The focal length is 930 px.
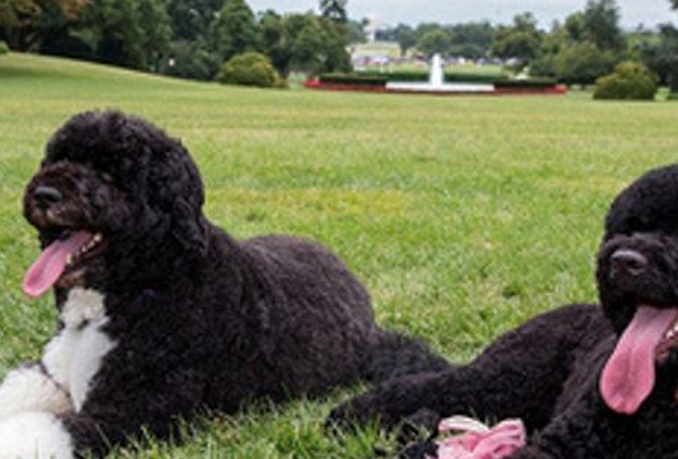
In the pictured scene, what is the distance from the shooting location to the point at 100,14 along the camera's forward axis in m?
55.3

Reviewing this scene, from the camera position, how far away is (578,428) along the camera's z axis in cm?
266

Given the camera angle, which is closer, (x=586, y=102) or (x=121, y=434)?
(x=121, y=434)

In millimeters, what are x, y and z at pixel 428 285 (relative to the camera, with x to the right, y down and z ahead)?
(533, 330, 5581)

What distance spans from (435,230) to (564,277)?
66.5 inches

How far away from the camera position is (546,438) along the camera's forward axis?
2693 millimetres

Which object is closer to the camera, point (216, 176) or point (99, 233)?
point (99, 233)

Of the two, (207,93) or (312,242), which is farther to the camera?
(207,93)

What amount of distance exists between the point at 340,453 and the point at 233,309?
68cm

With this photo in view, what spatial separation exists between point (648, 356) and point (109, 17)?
185 ft

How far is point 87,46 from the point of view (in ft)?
194

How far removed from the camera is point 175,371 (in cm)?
323

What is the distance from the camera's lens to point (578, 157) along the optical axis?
1306 centimetres

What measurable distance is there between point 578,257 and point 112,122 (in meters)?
4.01

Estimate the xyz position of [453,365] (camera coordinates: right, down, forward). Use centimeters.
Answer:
(46, 55, 380)

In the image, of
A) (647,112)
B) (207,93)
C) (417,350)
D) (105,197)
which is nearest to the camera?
(105,197)

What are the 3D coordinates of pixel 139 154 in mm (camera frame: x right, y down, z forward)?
(-678, -257, 3175)

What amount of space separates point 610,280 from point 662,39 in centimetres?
5591

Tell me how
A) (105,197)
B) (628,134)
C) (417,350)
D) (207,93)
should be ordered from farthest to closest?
1. (207,93)
2. (628,134)
3. (417,350)
4. (105,197)

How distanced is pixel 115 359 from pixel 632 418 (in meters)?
1.66

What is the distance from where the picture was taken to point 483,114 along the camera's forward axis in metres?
25.7

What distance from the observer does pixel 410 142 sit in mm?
15168

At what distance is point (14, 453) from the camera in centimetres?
299
